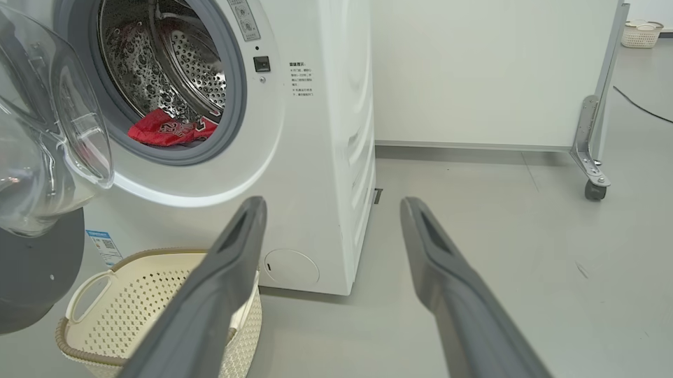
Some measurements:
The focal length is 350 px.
How far does point (x=475, y=114) lie from the point of view of this shot? 1016 mm.
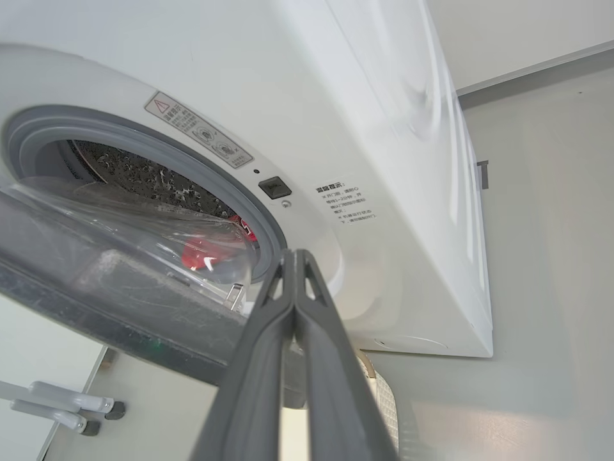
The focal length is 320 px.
How far does point (x=526, y=164) lie from the point of view of this shot? 684 mm.
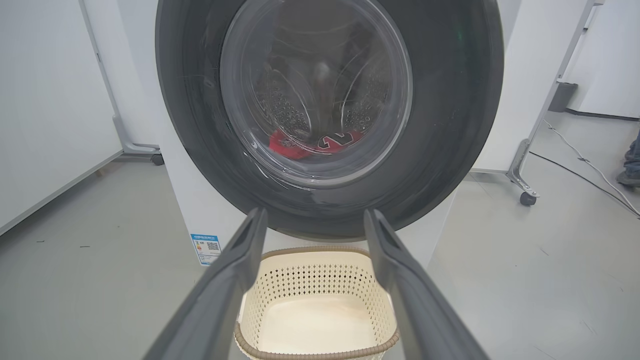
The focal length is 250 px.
How far does point (x=248, y=44) lie from the point of view of this shot? 401 mm.
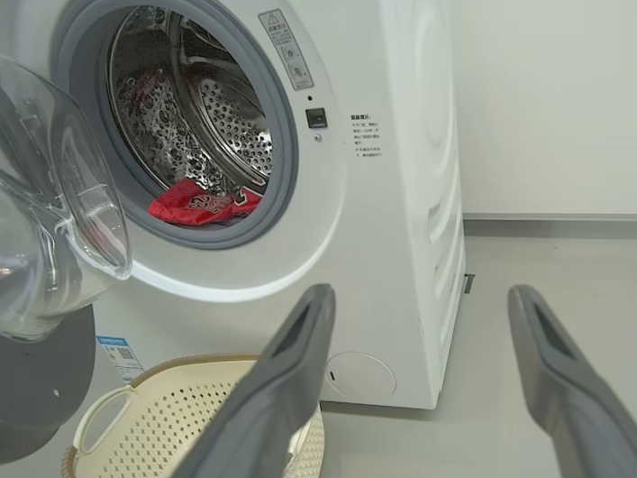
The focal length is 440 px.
How far does point (x=588, y=133) lie from the point of view of this shot? 893 mm.
